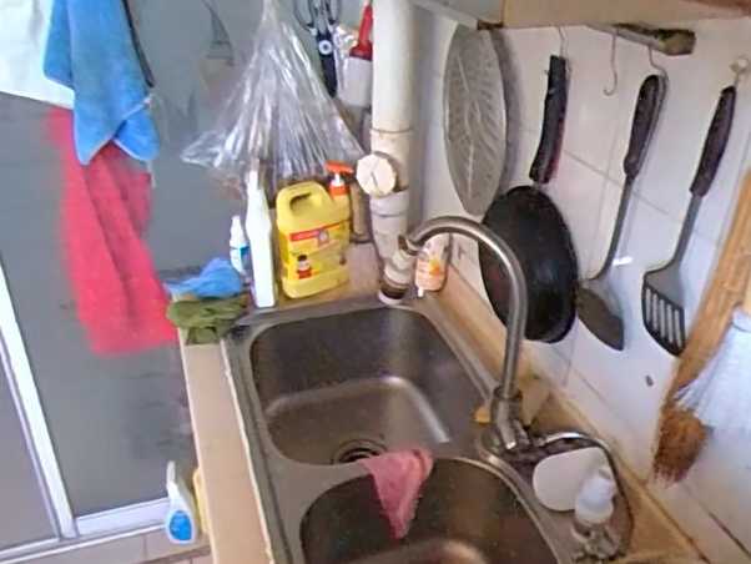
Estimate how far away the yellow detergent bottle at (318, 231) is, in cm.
133.5
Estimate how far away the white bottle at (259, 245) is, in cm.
129.8
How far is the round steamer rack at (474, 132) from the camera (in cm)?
114.8
